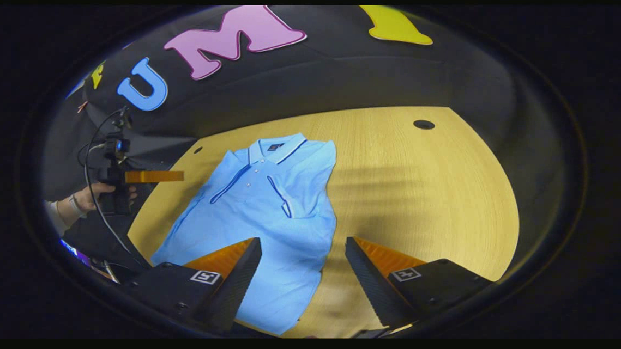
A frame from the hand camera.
Compare the depth of the spot at pixel <401, 276> and the spot at pixel <419, 236>. Which is farther? spot at pixel <419, 236>
Can you measure the spot at pixel <316, 187> to the spot at pixel <283, 104>? [millimeters] Digits only. 415
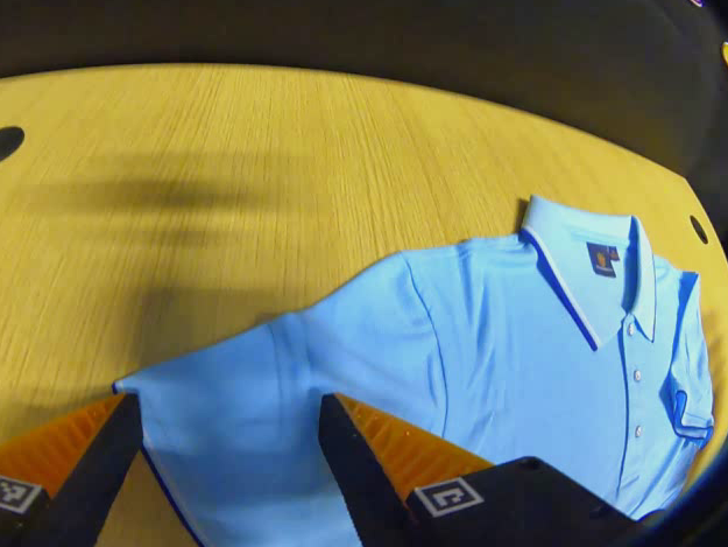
Compare the depth of the spot at pixel <282, 285> and the spot at pixel <223, 16>. Which is farther? spot at pixel <223, 16>
Can you measure the spot at pixel <96, 462> to the spot at pixel <280, 287>? [millimeters] Digits only. 118
